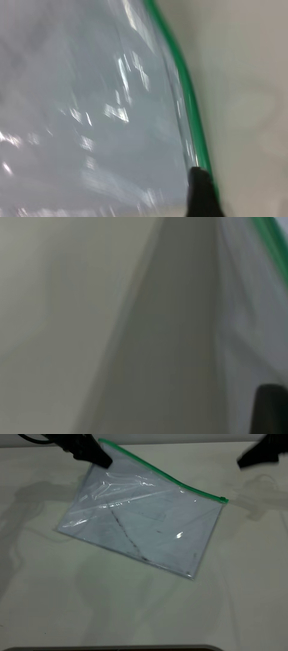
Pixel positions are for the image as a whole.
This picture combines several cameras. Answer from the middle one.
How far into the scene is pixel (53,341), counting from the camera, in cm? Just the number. 21.9
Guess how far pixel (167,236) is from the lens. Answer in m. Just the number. 0.257
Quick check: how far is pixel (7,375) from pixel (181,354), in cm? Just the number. 7.9
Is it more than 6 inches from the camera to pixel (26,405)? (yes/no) Yes.
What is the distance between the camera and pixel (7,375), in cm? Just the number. 20.7
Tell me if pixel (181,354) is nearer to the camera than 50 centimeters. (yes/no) Yes.
